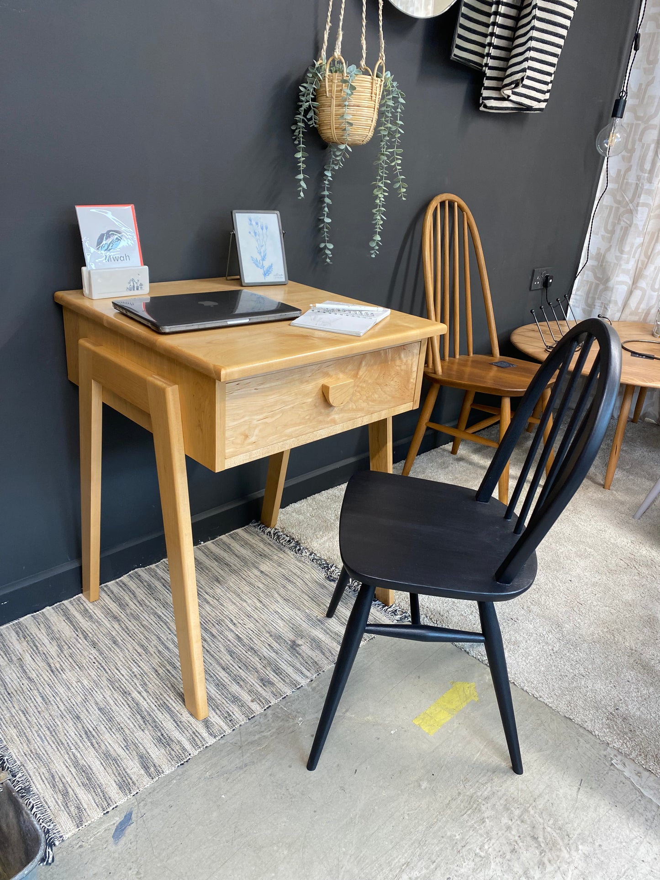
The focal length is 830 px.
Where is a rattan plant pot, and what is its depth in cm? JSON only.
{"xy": [355, 105], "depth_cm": 179.4}
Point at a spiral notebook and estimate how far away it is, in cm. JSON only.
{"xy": [341, 318], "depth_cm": 160.8}
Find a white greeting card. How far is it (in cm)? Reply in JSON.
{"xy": [109, 236], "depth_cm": 163.7}
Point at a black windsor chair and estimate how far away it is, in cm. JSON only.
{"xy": [479, 523], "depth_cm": 154.8}
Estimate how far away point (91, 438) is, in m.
1.691
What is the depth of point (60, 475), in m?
1.813
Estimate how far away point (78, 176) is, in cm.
163.3
